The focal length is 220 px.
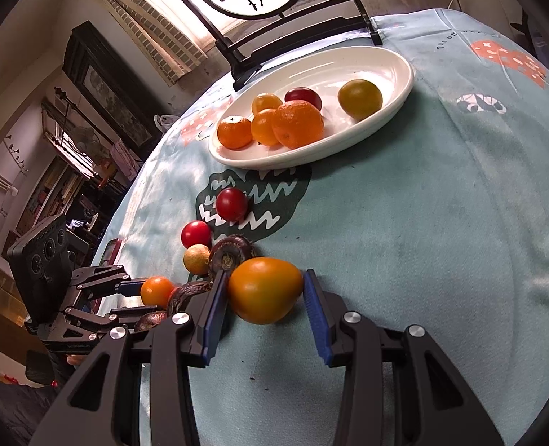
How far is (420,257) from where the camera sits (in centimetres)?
10.2

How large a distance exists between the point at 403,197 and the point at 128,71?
6.236 ft

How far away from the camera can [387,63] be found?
0.613 ft

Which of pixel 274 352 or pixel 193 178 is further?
pixel 193 178

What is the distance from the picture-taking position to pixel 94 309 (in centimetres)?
28.4

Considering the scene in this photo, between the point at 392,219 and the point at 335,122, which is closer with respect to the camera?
the point at 392,219

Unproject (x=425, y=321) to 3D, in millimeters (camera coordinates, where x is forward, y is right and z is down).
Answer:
(83, 75, 49)

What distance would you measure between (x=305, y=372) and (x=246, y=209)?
0.143 m

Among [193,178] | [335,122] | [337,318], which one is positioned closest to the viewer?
[337,318]

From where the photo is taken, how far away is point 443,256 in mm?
94

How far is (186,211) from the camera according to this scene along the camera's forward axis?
10.61 inches

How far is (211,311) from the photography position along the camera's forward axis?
0.087 m

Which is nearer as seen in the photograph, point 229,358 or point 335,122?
point 229,358

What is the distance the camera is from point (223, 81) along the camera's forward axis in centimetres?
63.5

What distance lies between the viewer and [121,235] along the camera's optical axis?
378mm

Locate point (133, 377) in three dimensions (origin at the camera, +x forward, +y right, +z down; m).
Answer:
(0.055, -0.052, 0.059)

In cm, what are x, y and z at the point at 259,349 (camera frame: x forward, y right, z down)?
(12.5, -0.9, 8.1)

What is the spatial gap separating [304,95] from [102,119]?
2.186m

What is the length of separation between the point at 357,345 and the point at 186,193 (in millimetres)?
287

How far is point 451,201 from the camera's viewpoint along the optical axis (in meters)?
0.104

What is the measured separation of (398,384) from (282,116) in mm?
190

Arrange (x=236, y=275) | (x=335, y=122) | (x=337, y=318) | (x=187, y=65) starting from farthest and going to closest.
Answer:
(x=187, y=65)
(x=335, y=122)
(x=236, y=275)
(x=337, y=318)

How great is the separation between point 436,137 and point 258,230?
16.8 cm
